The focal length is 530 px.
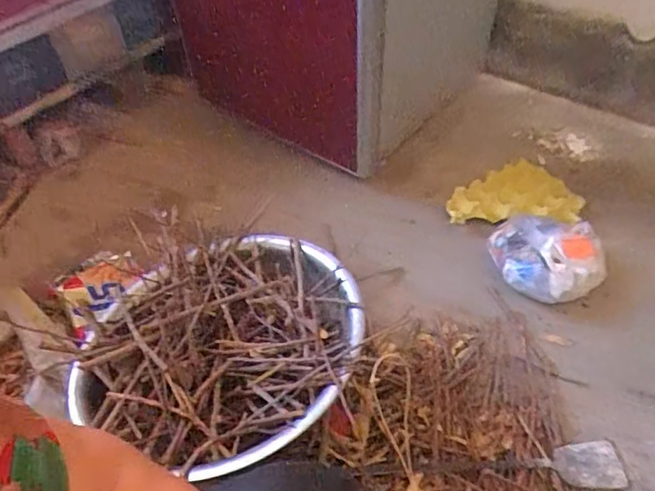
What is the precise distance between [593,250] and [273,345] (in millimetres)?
589

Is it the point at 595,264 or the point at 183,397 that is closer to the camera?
the point at 183,397

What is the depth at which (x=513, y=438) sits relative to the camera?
0.781 metres

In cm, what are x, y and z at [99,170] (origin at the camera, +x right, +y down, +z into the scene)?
(-53.7, -17.6, 125.4)

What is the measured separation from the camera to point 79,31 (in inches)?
41.14

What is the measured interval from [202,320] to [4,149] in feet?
2.381

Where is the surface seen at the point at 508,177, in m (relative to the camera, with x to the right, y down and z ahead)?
(0.358, -0.136, 1.057)

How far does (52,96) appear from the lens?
1.075m

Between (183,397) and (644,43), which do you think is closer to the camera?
(183,397)

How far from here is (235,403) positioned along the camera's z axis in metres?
0.729

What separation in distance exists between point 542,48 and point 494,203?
1.394 feet

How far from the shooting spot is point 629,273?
0.972 m

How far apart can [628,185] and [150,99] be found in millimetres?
1025

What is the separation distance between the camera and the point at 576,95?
48.67 inches

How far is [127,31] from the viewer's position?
1050 mm

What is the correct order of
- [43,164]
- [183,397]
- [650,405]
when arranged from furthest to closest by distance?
[43,164] → [650,405] → [183,397]

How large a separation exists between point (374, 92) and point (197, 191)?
0.480 meters

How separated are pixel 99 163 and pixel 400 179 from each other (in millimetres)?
700

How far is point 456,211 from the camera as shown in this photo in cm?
103.1

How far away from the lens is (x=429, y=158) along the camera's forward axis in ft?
3.896

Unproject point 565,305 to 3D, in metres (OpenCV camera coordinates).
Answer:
(0.415, 0.105, 0.929)

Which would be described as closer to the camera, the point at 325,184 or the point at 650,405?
the point at 650,405

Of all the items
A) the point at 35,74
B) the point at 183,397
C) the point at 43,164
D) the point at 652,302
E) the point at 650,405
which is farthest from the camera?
the point at 43,164
